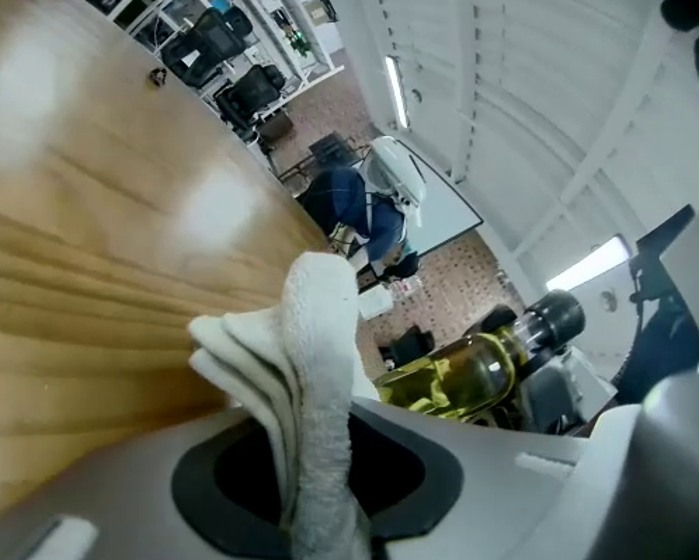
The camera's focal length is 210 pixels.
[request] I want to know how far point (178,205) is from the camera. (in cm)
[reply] I'd say 14.9 cm.
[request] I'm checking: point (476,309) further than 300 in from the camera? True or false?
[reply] False.
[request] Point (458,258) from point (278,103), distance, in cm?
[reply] approx 331.7 cm
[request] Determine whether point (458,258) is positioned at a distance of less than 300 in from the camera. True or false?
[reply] True.
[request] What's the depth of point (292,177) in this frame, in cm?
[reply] Its depth is about 404.5 cm.
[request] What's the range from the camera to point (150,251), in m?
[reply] The camera is 0.106 m from point (150,251).
